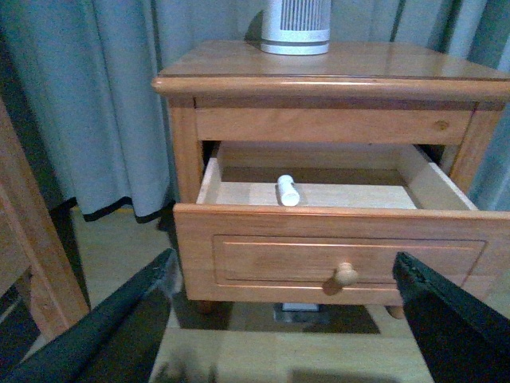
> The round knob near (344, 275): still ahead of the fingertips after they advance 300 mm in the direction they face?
no
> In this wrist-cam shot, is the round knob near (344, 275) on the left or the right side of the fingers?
The round knob near (344, 275)? right.
